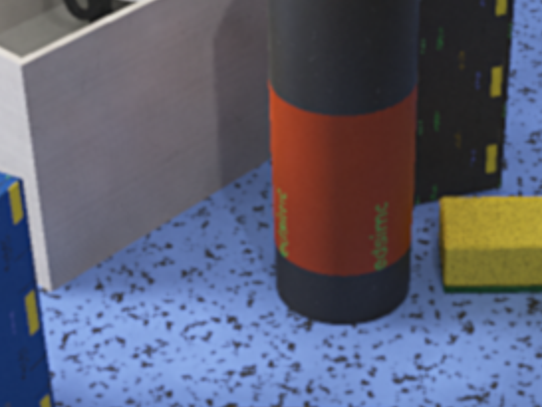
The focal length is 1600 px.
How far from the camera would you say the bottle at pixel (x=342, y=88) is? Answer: 906 millimeters.
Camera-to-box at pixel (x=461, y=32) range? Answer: 1041 millimeters.
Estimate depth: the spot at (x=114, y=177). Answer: 1044 millimeters.
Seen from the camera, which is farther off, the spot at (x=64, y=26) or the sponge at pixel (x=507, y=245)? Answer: The spot at (x=64, y=26).
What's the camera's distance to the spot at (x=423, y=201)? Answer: 1110 millimeters.
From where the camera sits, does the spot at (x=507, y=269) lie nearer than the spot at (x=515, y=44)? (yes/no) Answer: Yes.
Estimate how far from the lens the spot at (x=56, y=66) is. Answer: 966 millimeters.
